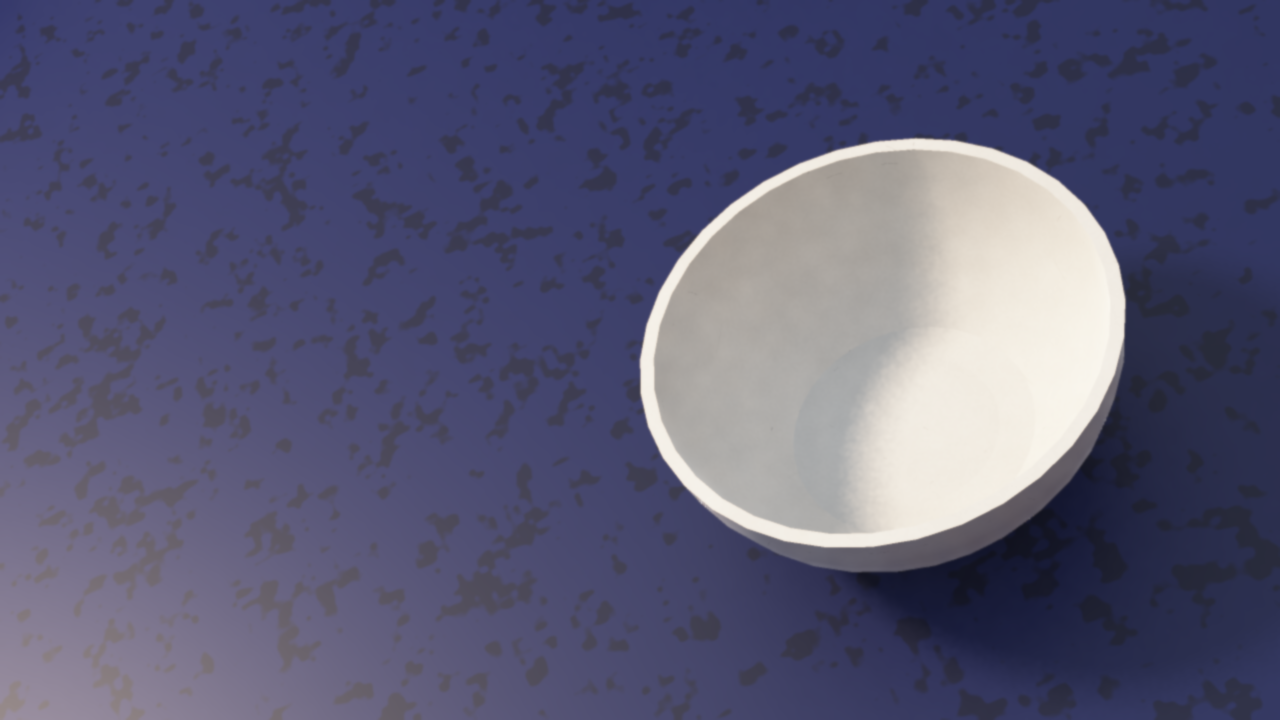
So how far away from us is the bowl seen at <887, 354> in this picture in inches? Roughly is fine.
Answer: The depth is 19 inches.
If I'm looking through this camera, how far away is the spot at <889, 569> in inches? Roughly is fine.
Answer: Roughly 17 inches.
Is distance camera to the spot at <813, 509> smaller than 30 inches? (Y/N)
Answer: Y.
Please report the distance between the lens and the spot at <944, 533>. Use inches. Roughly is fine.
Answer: About 16 inches from the camera.
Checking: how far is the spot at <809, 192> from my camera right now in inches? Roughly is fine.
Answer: 18 inches, roughly.
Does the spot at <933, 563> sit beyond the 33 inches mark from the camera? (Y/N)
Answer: N.
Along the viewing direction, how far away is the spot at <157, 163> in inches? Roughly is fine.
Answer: 24 inches or so.
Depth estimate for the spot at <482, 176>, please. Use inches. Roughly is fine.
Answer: It's about 22 inches away.
